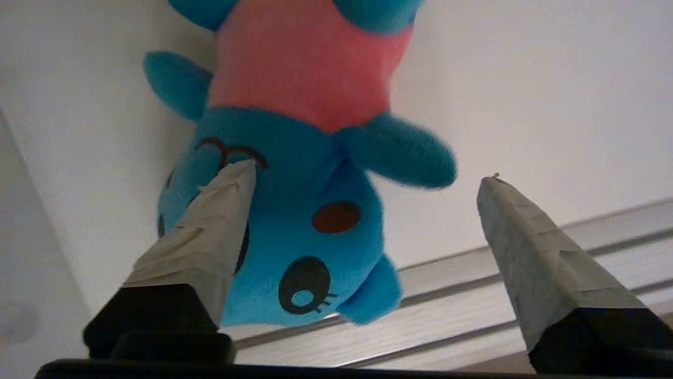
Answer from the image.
Input: please estimate depth for the teal plush toy at <294, 210>
Measure in cm.
Output: 14.1 cm
Input: Please determine whether the surface at <109, 145> is closer to the camera than the surface at <640, 277>.
Output: Yep
Input: Determine whether the surface at <453, 90> is positioned at a distance of less than 50 cm from the camera.
Output: Yep
Input: distance from camera to the surface at <101, 262>? Measure in cm.
Output: 21.6 cm
Input: What's the camera depth reading for the surface at <191, 83>? Measure in cm.
Output: 17.3 cm
Input: Which is farther from the spot the photo was taken from, the surface at <67, 31> or the surface at <467, 340>?
Output: The surface at <467, 340>
Input: Compute the norm of the vector from the teal plush toy at <294, 210> to the surface at <191, 83>. Measure in cm.
Output: 9.1 cm
